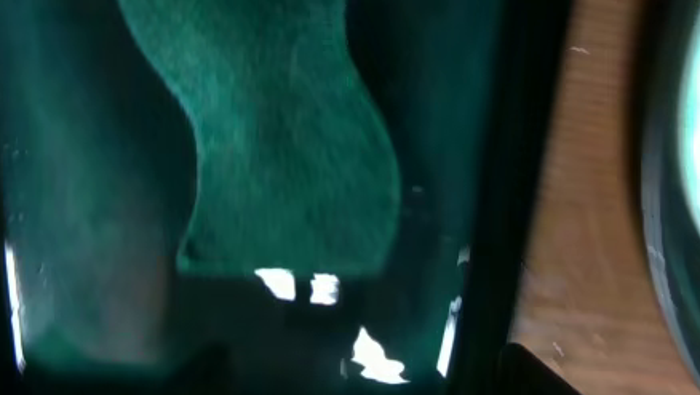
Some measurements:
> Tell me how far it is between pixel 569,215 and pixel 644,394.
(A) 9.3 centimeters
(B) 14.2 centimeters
A
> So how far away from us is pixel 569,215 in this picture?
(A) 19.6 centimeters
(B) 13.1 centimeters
A
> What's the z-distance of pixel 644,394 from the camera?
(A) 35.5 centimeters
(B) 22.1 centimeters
B
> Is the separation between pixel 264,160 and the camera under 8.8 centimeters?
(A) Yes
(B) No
B
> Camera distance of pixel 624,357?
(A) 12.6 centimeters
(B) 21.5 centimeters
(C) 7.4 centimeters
B
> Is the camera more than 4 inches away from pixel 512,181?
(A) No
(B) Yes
B
